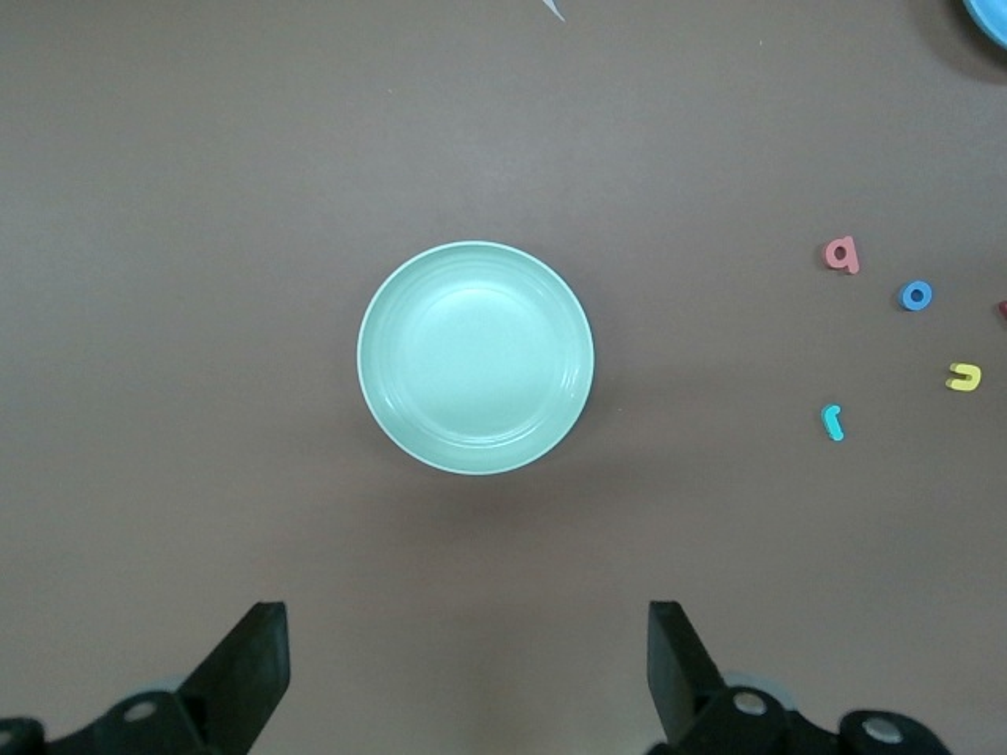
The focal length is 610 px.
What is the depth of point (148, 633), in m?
0.58
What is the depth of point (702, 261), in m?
0.52
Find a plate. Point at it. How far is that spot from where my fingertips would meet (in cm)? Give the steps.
Where the fingertips would meet: pixel (470, 614), depth ≈ 16.4 cm
Plate: pixel (474, 346), depth ≈ 52.6 cm
Forward = object depth − fingertip depth = 52.6 − 16.4 = 36.2 cm
Right of the fingertips ≈ -1.9 cm
Down from the fingertips ≈ -9.5 cm
Total distance = √(forward² + right² + down²) = √(36.2² + (-1.9)² + (-9.5)²) = 37.5 cm
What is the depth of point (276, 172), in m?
0.51
